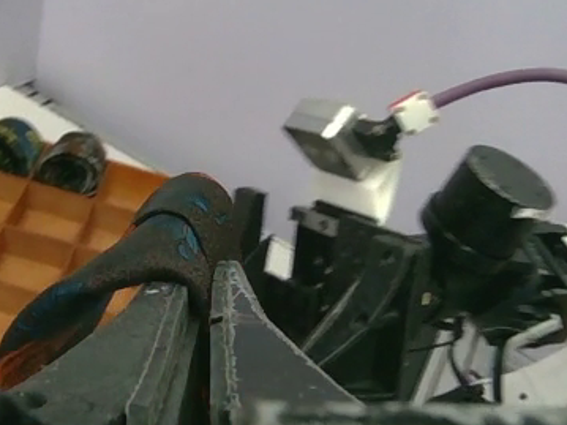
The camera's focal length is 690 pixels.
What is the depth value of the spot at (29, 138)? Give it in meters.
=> I'd say 0.837 meters.
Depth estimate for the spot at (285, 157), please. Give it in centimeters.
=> About 96.9 centimeters.
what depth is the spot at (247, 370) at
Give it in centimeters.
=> 8.5 centimeters, roughly.
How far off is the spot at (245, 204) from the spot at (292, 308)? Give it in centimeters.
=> Just about 7.0 centimeters.
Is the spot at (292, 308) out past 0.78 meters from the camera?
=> No
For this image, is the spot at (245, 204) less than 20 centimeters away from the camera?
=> No
